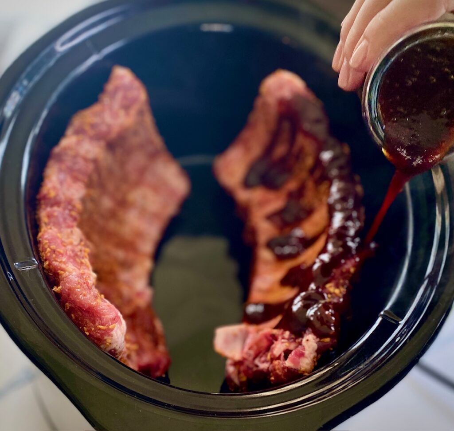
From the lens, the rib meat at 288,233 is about 48 cm away.
